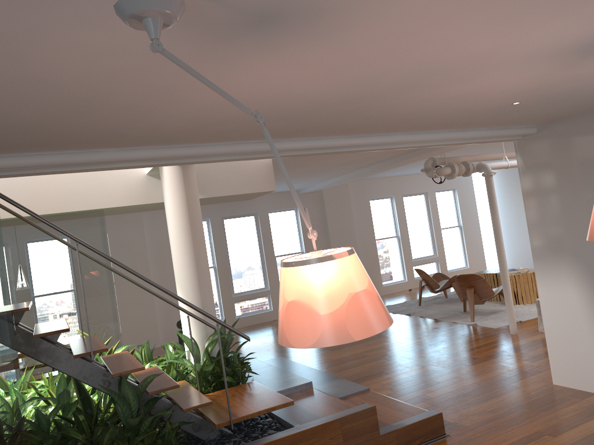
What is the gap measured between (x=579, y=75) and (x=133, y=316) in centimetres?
860

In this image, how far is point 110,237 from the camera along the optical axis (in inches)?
377

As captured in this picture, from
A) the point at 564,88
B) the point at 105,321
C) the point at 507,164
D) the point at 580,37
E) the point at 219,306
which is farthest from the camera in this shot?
the point at 219,306

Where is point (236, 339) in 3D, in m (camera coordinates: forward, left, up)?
(9.42, 1.11, -2.14)

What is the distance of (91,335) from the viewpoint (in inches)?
204

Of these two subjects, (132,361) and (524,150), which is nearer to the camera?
(132,361)

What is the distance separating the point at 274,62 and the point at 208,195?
3.89m

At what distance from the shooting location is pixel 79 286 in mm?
5176

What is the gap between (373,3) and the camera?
5.06 ft

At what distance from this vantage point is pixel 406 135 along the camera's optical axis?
3912mm

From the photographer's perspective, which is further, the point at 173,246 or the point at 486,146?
the point at 486,146

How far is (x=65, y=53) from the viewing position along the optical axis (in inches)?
61.6

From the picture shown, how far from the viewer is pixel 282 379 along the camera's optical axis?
16.0ft

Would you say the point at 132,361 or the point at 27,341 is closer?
the point at 27,341

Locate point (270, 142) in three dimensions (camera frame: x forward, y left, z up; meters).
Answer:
(1.45, 0.07, 0.22)

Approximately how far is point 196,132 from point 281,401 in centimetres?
202

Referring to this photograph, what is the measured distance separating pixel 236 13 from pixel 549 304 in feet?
13.9

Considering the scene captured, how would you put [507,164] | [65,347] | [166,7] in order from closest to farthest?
[166,7] < [65,347] < [507,164]

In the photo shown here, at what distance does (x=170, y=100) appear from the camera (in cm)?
220

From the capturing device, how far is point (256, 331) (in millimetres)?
9953

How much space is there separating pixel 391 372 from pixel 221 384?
2239mm

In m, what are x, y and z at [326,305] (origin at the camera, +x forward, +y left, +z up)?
(1.41, -0.08, -0.23)

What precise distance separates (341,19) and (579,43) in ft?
4.23
